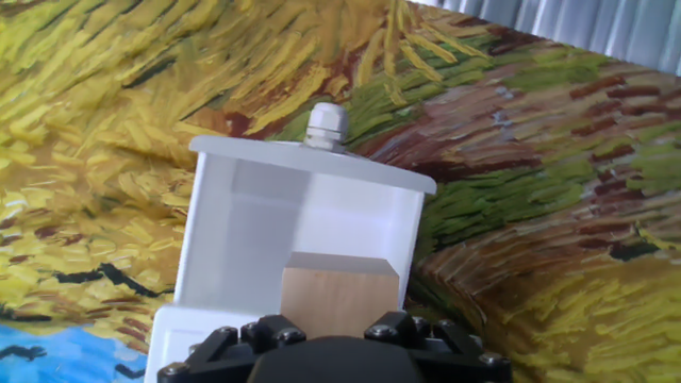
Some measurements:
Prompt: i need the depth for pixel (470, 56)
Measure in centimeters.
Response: 50.6 centimeters

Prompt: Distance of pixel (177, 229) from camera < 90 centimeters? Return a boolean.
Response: True

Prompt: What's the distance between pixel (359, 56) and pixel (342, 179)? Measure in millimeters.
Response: 162 millimeters

